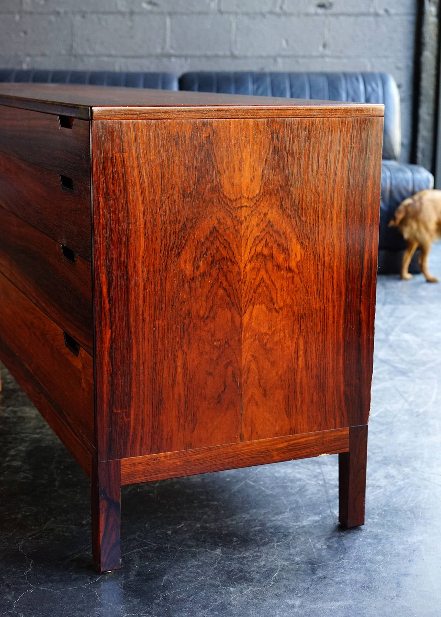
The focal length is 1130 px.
Tell me which is bigger: the sofa cushion at (311, 89) or the dresser leg at (106, 514). Tell me briefly.
The sofa cushion, at its longest.
Does the dresser leg at (106, 514) stretch wider than 0.23 feet? True or false?
False
When you look at this picture and think about how far things are from the camera, which would you say is nearer, the dresser leg at (106, 514) or the sofa cushion at (311, 89)? Answer in a sentence.
The dresser leg is in front.
